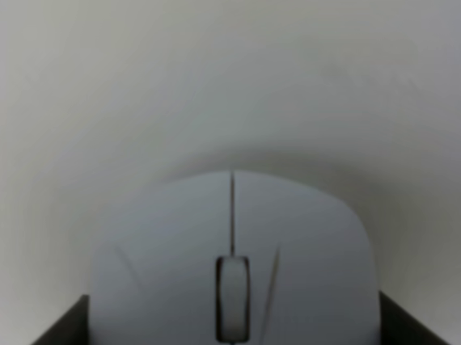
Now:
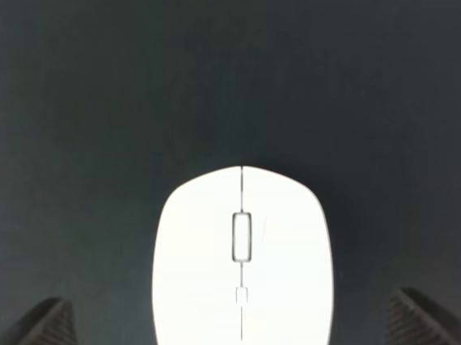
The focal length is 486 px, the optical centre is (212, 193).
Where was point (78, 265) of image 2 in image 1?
out of view
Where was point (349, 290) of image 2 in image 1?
out of view
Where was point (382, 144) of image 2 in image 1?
out of view
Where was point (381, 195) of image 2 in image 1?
out of view
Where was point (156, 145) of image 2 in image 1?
out of view
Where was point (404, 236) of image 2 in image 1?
out of view
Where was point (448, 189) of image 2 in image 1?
out of view
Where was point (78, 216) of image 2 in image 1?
out of view
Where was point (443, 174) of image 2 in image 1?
out of view
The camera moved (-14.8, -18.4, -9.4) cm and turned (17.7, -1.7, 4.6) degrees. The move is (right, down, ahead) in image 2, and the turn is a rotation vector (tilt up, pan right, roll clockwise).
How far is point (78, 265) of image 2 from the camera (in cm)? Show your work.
Match in image 1: out of view, so can't triangulate
Estimated depth ≈ 17.7 cm
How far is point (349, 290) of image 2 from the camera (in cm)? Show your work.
Match in image 1: out of view, so can't triangulate
Estimated depth ≈ 17.5 cm
